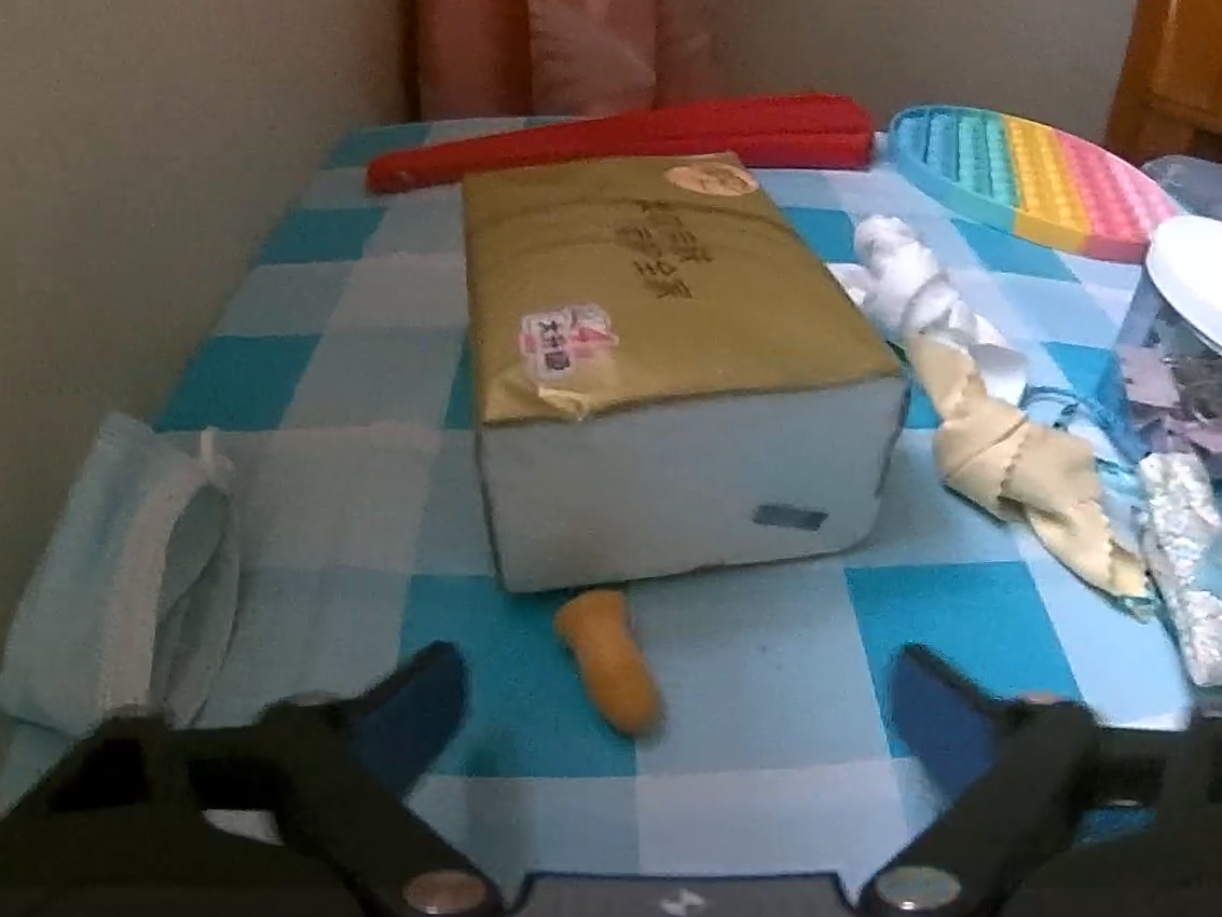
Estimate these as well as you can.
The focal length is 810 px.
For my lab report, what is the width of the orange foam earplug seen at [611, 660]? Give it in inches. 0.6 in
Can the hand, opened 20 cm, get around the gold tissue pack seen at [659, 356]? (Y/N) Y
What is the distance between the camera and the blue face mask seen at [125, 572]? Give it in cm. 14.8 cm
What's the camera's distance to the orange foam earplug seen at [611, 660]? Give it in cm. 16.3 cm
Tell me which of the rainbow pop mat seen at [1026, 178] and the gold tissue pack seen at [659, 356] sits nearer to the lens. the gold tissue pack
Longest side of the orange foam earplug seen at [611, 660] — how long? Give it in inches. 1.3 in
